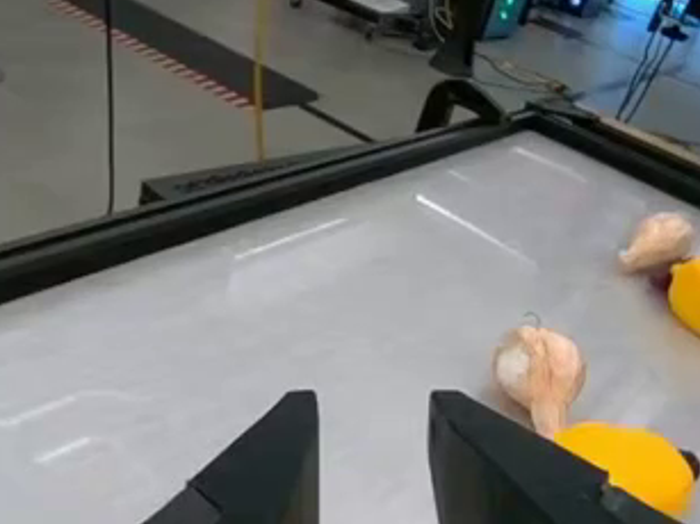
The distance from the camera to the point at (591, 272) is 1.7 ft.
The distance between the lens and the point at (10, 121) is 7.7 ft.
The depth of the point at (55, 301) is 1.1 ft.
